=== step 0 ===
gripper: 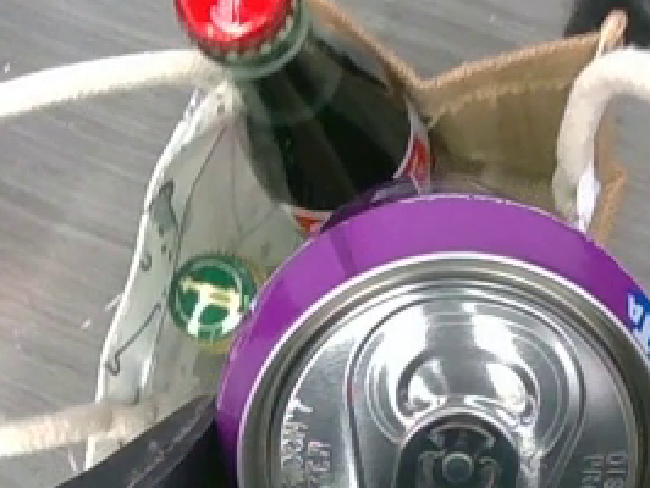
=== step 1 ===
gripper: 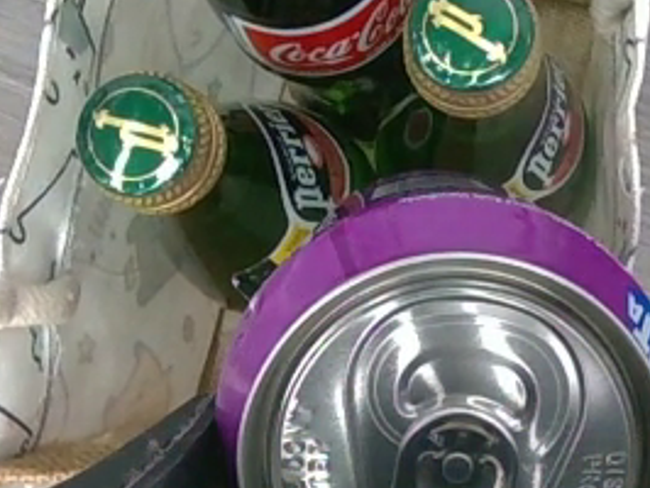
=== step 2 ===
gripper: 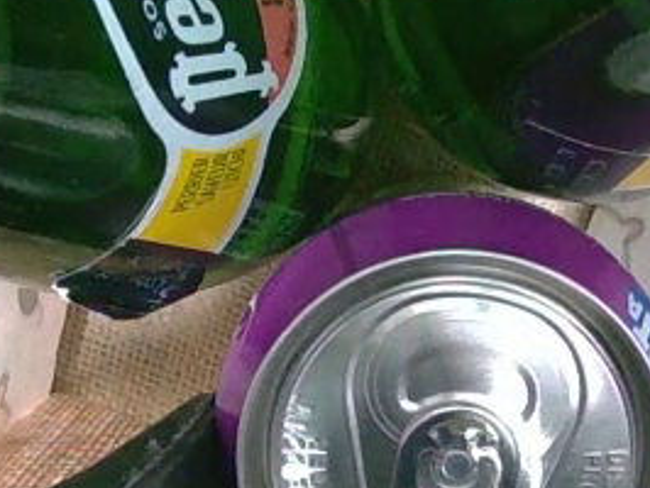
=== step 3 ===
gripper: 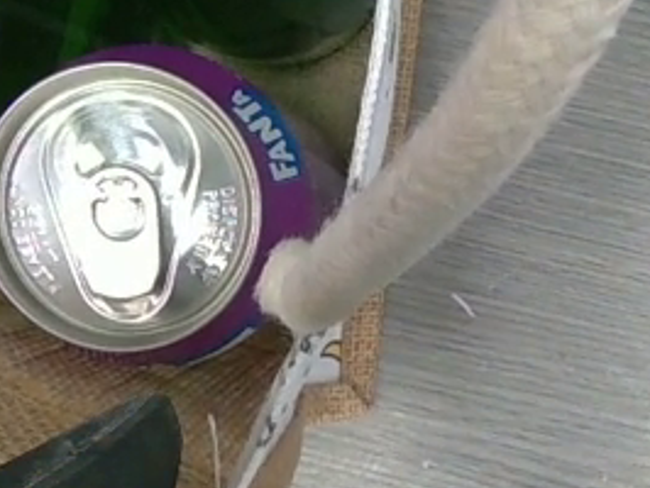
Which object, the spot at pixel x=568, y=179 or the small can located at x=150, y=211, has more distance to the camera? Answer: the spot at pixel x=568, y=179
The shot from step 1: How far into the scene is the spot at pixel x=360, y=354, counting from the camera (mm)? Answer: around 117 mm
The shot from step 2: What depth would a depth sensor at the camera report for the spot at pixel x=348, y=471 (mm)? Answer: around 115 mm
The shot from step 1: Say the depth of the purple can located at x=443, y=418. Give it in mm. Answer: around 115 mm
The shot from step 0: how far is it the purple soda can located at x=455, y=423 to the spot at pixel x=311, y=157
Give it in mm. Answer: around 179 mm
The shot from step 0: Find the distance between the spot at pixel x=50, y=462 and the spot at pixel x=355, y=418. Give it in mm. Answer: around 384 mm
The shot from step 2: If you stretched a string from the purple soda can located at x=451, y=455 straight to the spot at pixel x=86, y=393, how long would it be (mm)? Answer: around 143 mm
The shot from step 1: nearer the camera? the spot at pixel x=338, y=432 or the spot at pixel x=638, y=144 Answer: the spot at pixel x=338, y=432
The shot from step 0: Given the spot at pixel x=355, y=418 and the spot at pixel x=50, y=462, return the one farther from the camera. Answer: the spot at pixel x=50, y=462
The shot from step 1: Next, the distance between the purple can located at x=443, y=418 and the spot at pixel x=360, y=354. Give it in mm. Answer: around 13 mm
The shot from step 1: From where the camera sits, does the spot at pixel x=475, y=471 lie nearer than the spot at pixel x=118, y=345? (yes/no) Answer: yes
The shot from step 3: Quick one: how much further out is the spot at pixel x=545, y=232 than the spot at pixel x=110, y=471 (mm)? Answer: around 161 mm
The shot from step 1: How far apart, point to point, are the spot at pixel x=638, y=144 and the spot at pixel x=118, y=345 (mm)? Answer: around 206 mm
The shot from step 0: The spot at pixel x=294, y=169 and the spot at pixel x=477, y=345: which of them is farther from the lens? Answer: the spot at pixel x=294, y=169
